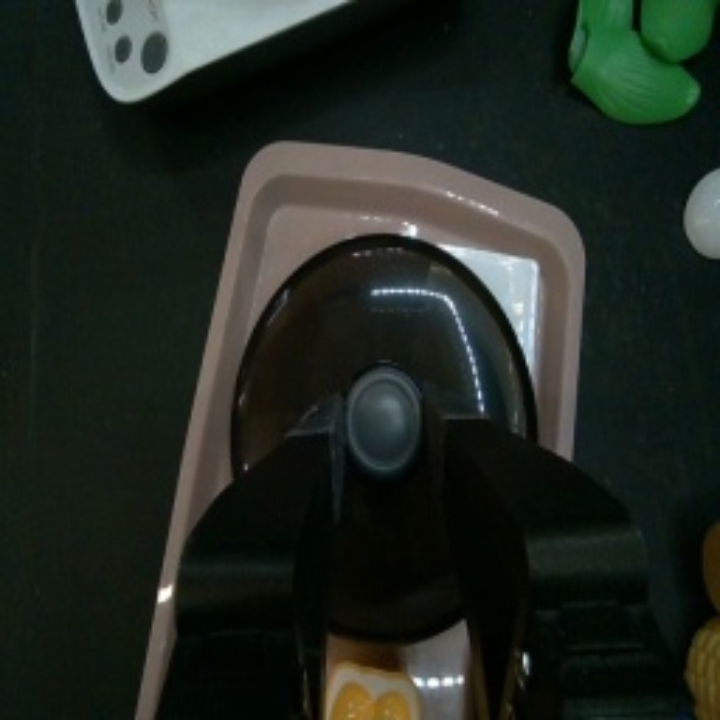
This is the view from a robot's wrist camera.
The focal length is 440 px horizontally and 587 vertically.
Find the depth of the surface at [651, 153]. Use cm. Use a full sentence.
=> Along the camera's viewing axis, the surface at [651, 153] is 19.8 cm out.
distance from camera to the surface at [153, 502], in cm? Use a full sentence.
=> From the lens, the surface at [153, 502] is about 19.5 cm away.
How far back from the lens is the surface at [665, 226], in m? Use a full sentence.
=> The distance from the camera to the surface at [665, 226] is 0.193 m.
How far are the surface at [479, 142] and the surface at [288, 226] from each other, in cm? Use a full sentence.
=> A string stretched from the surface at [479, 142] to the surface at [288, 226] would measure 9.3 cm.
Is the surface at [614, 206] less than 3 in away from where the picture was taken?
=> nope
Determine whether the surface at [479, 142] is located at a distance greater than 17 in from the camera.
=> nope
